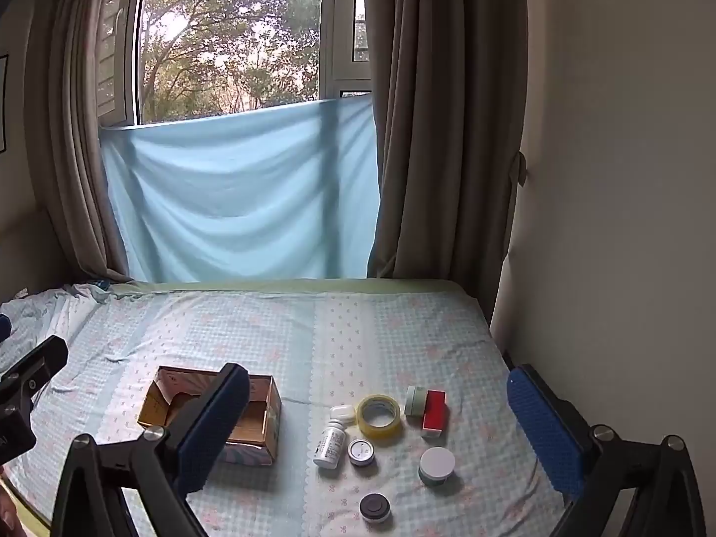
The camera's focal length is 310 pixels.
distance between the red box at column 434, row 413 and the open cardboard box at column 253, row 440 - 38.0 cm
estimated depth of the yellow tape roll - 65.1 cm
